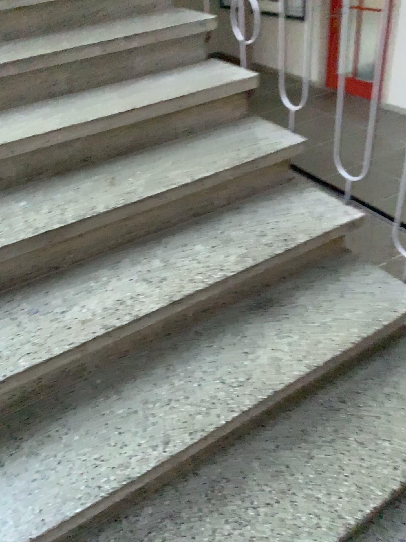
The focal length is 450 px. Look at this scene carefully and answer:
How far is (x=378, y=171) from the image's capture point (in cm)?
453

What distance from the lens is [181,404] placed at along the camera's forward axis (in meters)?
1.15

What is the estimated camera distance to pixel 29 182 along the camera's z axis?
151 cm

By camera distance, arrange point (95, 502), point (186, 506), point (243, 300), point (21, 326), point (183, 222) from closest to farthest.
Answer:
point (95, 502)
point (186, 506)
point (21, 326)
point (243, 300)
point (183, 222)

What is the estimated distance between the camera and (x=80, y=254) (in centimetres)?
139

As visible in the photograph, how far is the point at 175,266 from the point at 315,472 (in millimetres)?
667

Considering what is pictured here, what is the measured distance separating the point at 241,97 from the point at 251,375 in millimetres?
1103

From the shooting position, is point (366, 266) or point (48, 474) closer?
point (48, 474)

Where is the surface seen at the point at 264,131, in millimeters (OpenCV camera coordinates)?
(234, -503, 1695)

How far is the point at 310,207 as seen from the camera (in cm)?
156

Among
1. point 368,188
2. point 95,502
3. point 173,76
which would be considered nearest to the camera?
point 95,502

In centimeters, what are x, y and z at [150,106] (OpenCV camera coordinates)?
(-18, -55, 155)

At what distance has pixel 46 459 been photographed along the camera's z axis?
3.50 feet

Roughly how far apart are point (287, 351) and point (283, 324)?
110 millimetres

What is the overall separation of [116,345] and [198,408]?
0.29 metres

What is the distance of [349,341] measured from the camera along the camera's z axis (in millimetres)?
1268

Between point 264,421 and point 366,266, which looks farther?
point 366,266

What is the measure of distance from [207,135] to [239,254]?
22.6 inches

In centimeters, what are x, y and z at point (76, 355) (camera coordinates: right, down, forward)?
(-33, 24, 118)

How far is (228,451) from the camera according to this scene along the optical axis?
1.21 meters

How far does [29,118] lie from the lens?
1.55m

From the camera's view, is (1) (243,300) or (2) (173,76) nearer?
(1) (243,300)

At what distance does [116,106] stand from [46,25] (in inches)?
24.7
